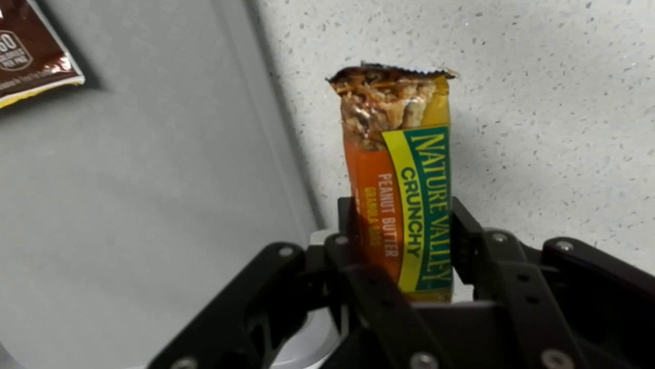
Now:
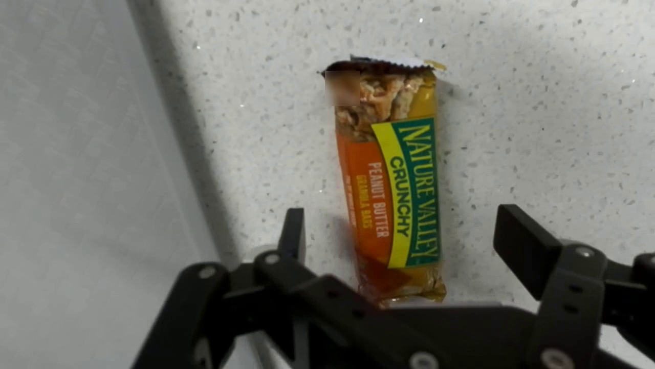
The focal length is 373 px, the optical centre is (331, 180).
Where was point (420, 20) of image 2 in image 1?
[466, 24]
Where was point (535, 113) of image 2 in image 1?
[554, 92]
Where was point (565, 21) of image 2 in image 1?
[580, 19]
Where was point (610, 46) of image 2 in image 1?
[616, 38]
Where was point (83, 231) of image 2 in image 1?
[202, 197]
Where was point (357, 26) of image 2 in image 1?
[417, 31]
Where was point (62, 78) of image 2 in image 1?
[190, 81]
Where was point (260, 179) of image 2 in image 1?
[338, 152]
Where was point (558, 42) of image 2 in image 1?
[574, 36]
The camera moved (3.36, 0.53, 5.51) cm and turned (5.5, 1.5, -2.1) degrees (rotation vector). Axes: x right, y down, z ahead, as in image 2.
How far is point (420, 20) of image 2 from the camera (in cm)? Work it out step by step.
Same point in image 1: (466, 24)
Lens distortion: small
Without the rotation = (466, 24) rotated by (-5.5, -1.5, 2.1) degrees = (455, 70)
Parallax in y = 70 - 20 = 50 px
Pixels from centre = 70 - 180 = -110 px
Depth = (focal length * move down - pixels from centre * move ahead) / parallax = (373 * 0.53 - (-110) * 5.51) / 50 = (197.69 - (-606.1)) / 50 = 803.79 / 50 = 16.1 cm
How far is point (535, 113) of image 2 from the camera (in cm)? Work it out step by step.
Same point in image 1: (554, 92)
Lens distortion: small
Without the rotation = (554, 92) rotated by (-5.5, -1.5, 2.1) degrees = (540, 138)
Parallax in y = 138 - 113 = 25 px
Pixels from centre = 138 - 180 = -42 px
Depth = (focal length * move down - pixels from centre * move ahead) / parallax = (373 * 0.53 - (-42) * 5.51) / 25 = (197.69 - (-231.42)) / 25 = 429.11 / 25 = 17.2 cm
